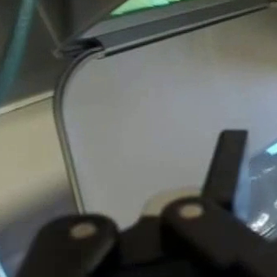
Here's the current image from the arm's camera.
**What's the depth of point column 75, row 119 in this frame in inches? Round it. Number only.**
14

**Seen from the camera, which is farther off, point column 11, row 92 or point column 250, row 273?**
point column 11, row 92

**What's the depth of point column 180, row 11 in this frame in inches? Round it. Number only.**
16

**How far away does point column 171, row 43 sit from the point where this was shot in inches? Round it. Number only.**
16

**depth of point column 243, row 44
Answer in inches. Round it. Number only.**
17

